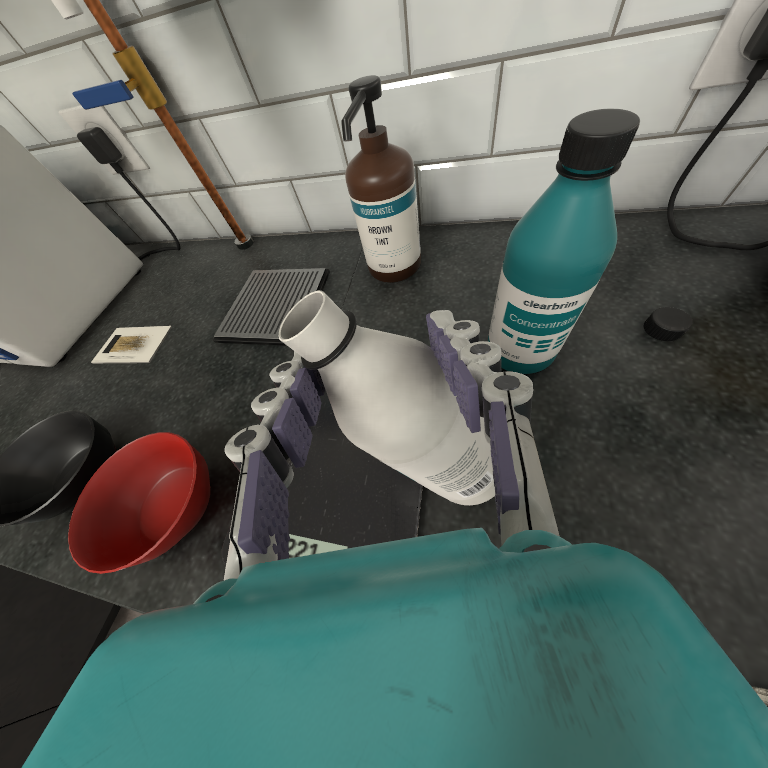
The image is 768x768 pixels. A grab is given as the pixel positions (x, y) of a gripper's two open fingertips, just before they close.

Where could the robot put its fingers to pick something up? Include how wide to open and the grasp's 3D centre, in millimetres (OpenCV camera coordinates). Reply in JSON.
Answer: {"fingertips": [[635, 314], [694, 341]], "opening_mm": 56, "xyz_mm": [295, -60, 303]}

